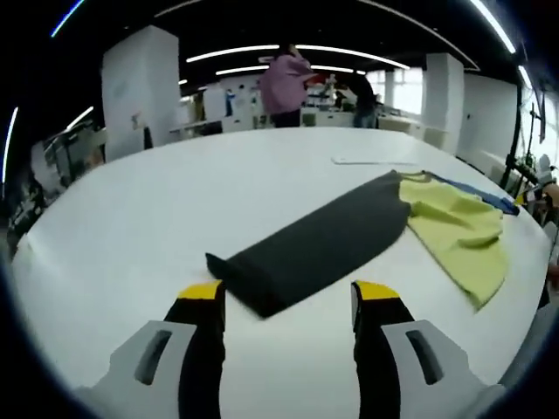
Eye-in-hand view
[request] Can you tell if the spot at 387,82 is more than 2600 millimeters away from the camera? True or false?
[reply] True.
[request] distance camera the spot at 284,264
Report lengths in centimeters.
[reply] It's roughly 20.2 centimeters from the lens.
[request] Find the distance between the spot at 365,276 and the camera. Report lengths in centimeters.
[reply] Somewhere near 18.3 centimeters.
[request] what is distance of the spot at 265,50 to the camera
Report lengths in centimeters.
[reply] Estimated at 408.0 centimeters.
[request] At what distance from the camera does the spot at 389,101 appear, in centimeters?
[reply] 444.3 centimeters.
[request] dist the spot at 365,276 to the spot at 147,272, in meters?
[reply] Just about 0.272 meters.
